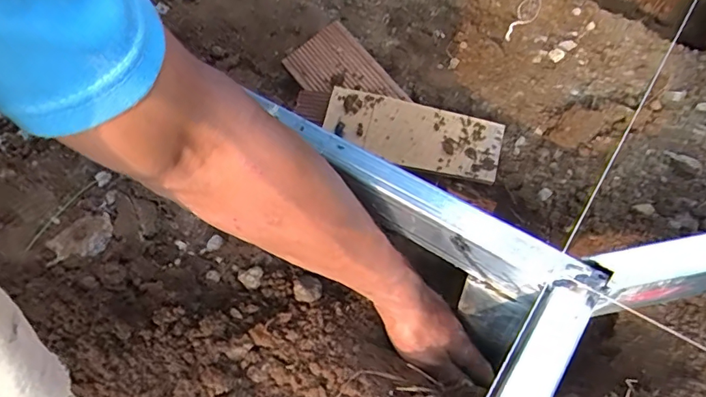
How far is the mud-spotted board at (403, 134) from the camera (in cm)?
51.4
